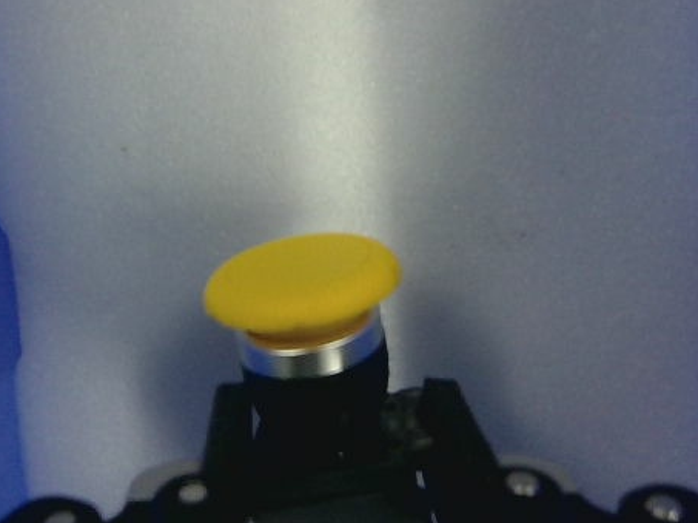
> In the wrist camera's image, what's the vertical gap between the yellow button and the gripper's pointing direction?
Up: 0.035 meters.
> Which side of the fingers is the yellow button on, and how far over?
Left: 0.008 meters.
